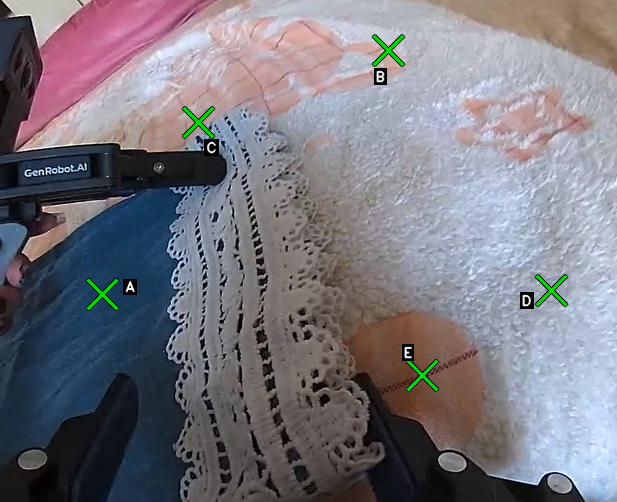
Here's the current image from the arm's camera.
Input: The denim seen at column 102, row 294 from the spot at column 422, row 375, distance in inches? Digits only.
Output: 6.5
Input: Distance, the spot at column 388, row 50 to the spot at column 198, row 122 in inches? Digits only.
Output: 6.2
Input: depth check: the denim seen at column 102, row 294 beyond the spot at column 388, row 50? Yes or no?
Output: No
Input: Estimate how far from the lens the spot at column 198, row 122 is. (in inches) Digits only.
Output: 12.0
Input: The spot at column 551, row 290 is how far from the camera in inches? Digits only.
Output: 4.4
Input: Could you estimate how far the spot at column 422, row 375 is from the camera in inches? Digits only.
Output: 4.4
